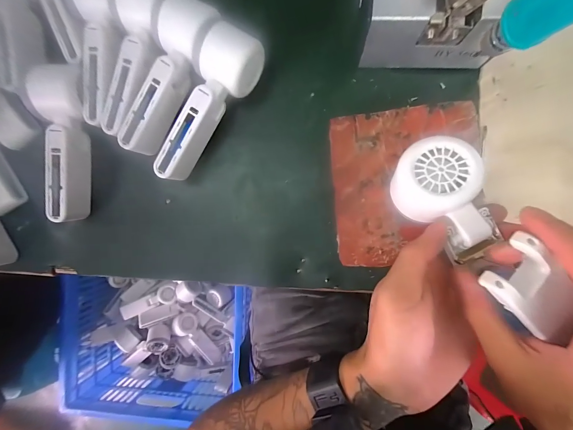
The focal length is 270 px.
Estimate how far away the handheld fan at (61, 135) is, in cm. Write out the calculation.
Opposite edges: (51, 64), (73, 220)
Real size ≈ 17.1 cm
Apparent size = √((73 - 51)² + (220 - 64)²) = 158 px
Depth = focal length · real size / apparent size = 270 · 17.1 / 158 = 29.2 cm
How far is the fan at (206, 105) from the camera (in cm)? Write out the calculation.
Opposite edges: (242, 30), (181, 180)
Real size ≈ 16.8 cm
Apparent size = √((242 - 181)² + (180 - 30)²) = 162 px
Depth = focal length · real size / apparent size = 270 · 16.8 / 162 = 28.0 cm
